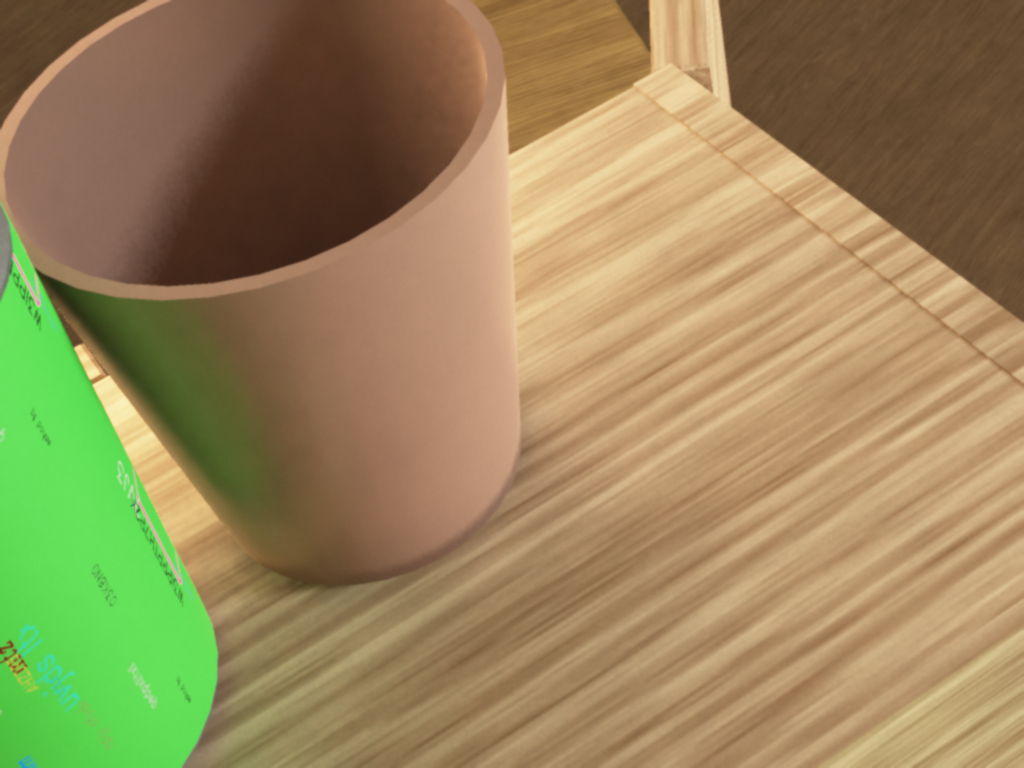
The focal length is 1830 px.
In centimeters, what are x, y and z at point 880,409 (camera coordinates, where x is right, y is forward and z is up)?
(7.1, 35.3, -0.5)

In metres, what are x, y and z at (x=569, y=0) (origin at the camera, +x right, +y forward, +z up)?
(0.057, 1.829, 0.383)

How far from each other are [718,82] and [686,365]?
152mm

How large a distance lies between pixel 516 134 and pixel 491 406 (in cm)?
138.6

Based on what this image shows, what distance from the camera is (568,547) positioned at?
34.3 cm

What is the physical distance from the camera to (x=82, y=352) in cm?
40.6

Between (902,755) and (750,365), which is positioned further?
(750,365)

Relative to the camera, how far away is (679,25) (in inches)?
17.70

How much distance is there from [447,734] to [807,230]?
0.457 feet

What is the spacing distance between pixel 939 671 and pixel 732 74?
219.6 centimetres

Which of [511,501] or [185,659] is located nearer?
[185,659]

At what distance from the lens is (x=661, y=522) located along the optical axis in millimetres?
344

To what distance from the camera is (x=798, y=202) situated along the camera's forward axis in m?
0.397

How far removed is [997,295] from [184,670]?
187.3cm

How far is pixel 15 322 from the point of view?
0.261m

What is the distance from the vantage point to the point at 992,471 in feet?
1.108

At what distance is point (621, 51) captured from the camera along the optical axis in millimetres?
1755

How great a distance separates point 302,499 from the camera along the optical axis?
1.055ft

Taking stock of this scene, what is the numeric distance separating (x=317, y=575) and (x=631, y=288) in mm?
94

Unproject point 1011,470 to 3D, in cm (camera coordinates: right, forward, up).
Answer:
(9.2, 33.7, -1.6)

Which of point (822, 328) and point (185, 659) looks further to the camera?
point (822, 328)
